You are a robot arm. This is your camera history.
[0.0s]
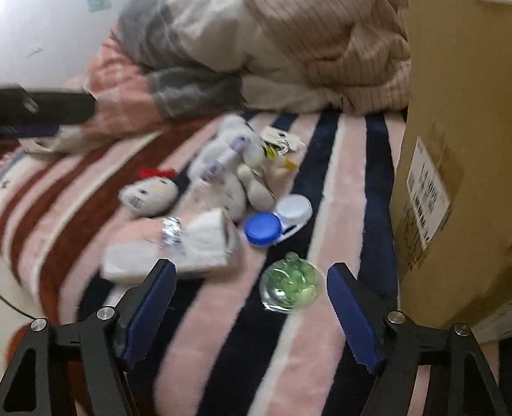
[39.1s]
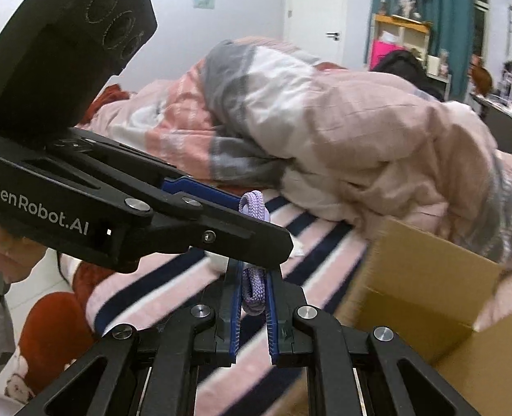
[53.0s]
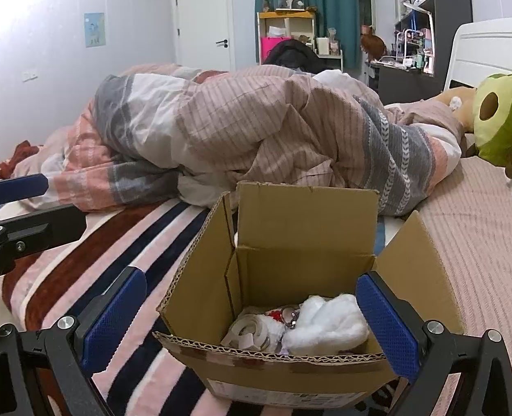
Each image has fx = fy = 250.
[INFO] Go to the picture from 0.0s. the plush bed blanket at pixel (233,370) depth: 0.133 m
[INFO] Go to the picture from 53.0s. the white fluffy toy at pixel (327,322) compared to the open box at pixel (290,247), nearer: the white fluffy toy
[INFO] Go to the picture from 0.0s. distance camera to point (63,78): 1.522 m
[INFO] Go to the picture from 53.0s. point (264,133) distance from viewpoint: 0.421 m
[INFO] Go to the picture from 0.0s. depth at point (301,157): 0.287 m
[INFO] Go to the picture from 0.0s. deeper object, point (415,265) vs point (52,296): point (52,296)
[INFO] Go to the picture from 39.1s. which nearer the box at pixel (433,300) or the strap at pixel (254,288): the strap
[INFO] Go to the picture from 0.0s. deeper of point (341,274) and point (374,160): point (374,160)
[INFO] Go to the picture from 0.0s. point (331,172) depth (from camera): 0.256 m
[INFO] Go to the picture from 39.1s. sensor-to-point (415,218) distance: 0.357 m
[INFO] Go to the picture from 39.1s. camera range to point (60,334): 0.254 m
